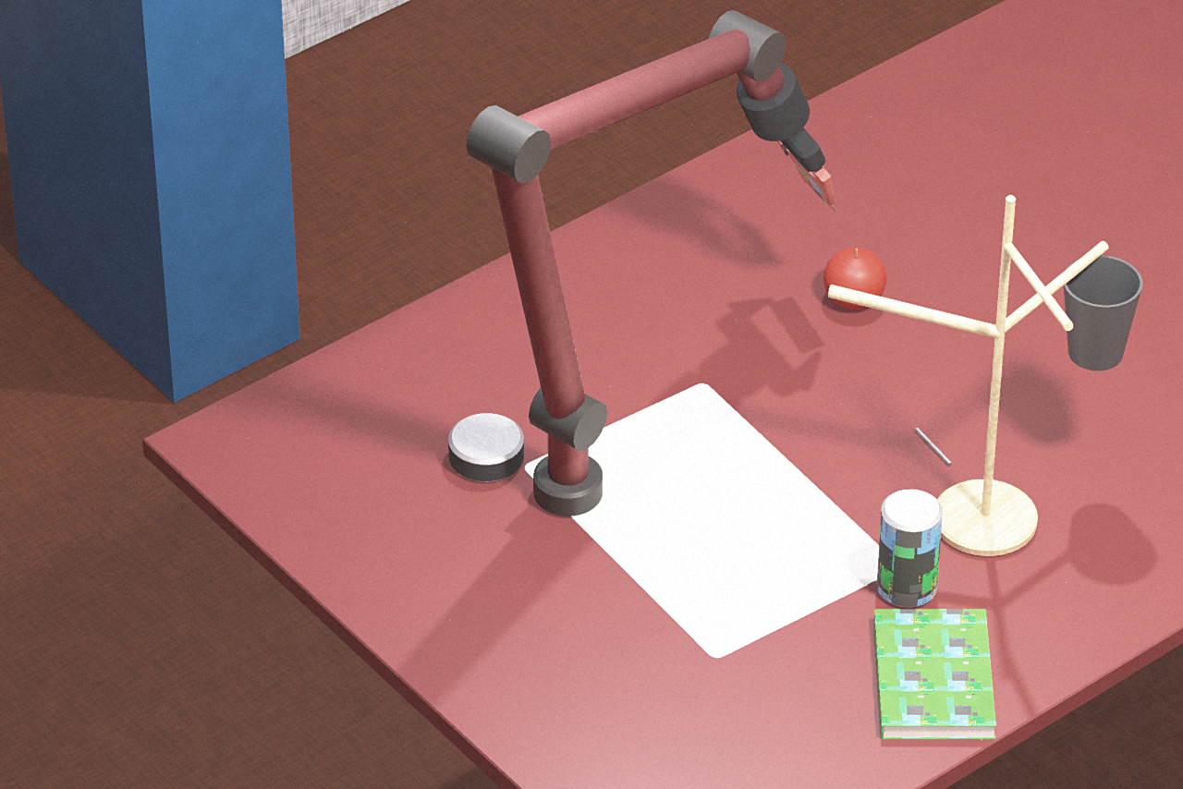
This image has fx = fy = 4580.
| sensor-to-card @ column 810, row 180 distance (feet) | 17 |
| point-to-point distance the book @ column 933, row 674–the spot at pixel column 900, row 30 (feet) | 8 |
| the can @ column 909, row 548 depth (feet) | 16 |
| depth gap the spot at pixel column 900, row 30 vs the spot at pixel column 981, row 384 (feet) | 6 |
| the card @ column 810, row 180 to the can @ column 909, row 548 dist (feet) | 2 |
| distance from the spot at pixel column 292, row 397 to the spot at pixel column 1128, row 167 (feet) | 4 |
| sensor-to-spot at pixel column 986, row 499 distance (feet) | 17 |
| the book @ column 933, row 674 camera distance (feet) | 16 |
